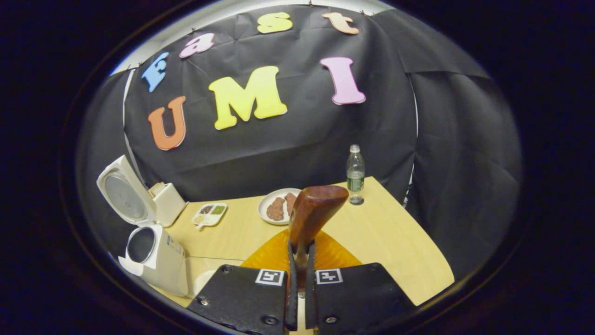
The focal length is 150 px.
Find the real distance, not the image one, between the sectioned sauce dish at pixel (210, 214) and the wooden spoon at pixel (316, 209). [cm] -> 64.2 cm
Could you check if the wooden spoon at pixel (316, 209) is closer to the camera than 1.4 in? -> no
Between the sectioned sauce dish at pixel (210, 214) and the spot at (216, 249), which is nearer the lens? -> the spot at (216, 249)
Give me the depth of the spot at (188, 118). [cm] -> 59.1 cm
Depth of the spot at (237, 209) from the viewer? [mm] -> 588 mm
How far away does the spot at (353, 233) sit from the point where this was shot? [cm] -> 37.9 cm
